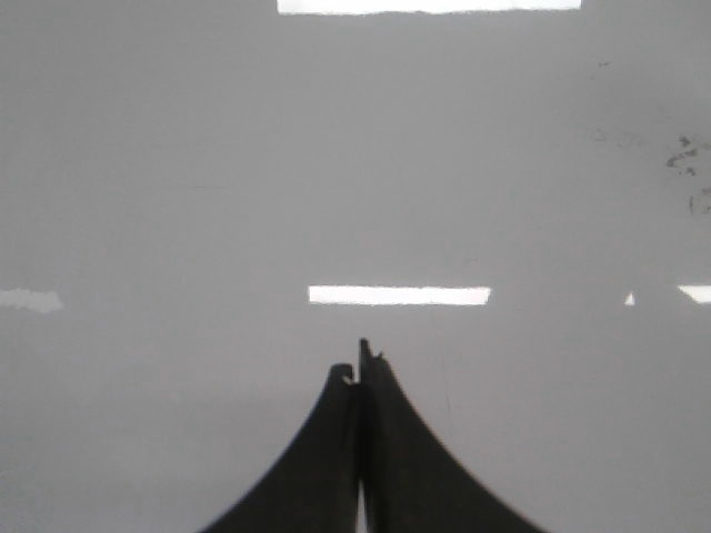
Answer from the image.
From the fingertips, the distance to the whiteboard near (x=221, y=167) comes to 12 inches.
